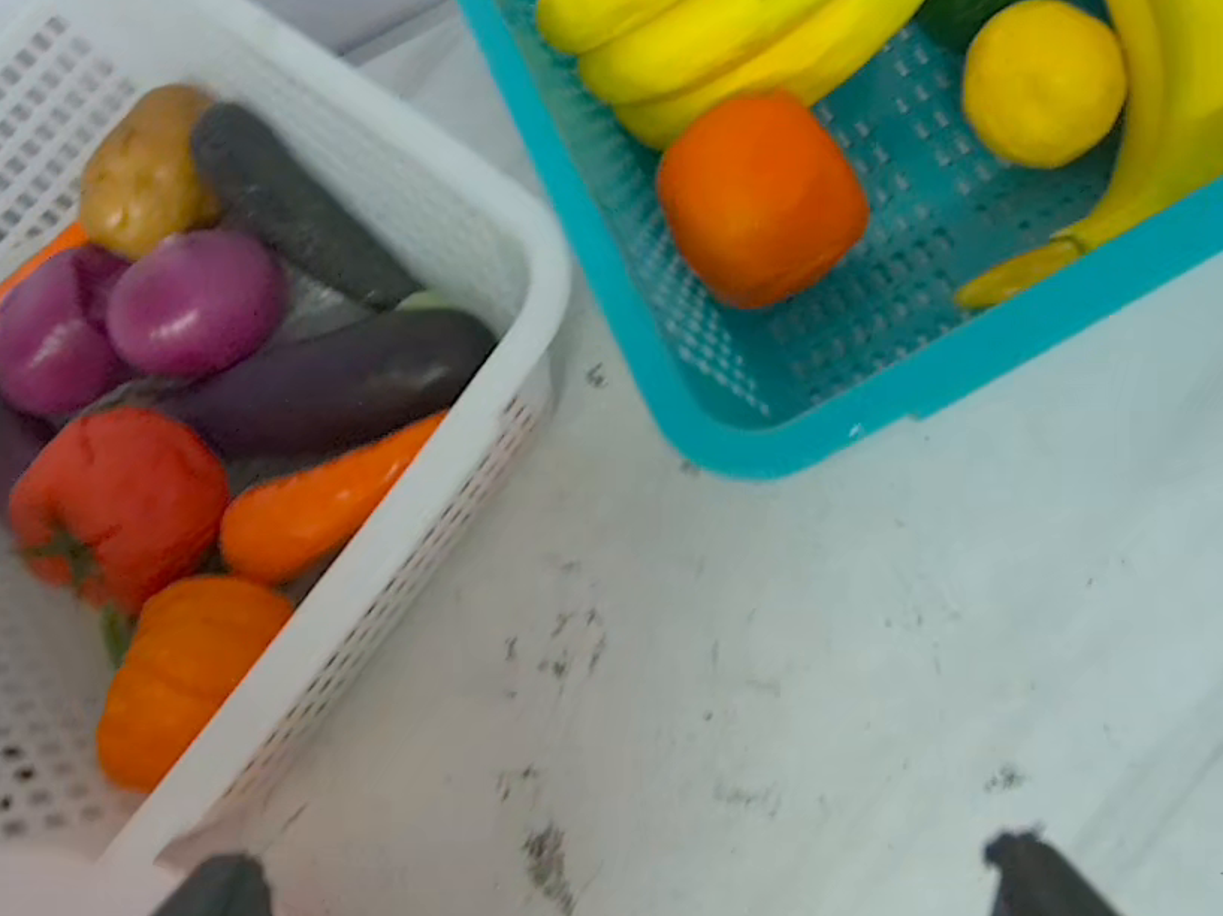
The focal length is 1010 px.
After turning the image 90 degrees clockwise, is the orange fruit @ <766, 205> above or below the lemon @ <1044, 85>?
above
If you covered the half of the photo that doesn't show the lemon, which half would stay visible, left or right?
right
